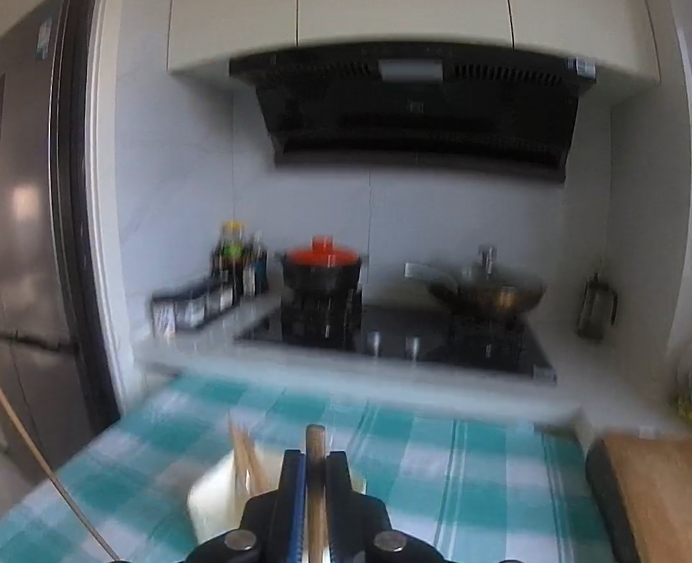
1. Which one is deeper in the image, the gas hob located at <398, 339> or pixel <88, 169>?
the gas hob located at <398, 339>
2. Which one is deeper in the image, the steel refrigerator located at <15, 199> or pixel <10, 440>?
pixel <10, 440>
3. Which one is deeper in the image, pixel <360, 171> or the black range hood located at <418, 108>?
pixel <360, 171>
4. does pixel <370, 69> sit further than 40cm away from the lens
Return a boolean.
true
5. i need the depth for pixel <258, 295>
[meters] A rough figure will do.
1.31m
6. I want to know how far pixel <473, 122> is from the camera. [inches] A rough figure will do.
39in
